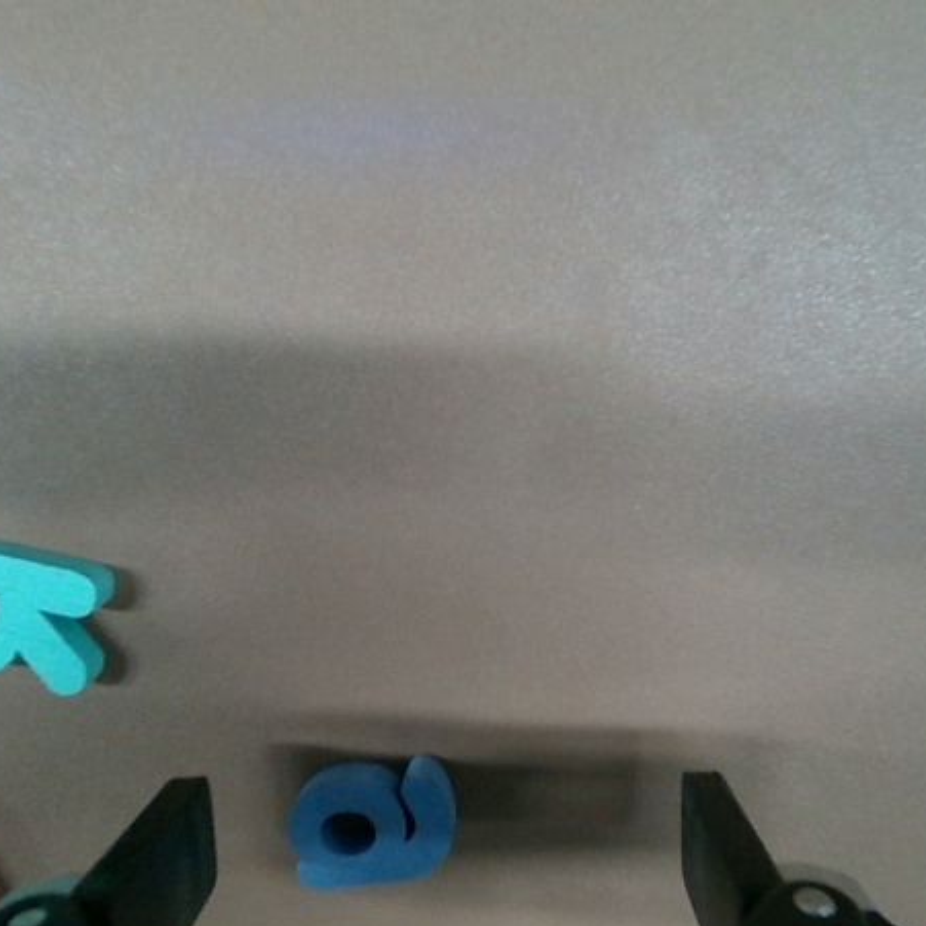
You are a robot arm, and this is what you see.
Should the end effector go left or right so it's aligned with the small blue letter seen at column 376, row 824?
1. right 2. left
2
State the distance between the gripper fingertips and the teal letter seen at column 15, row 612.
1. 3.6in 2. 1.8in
1
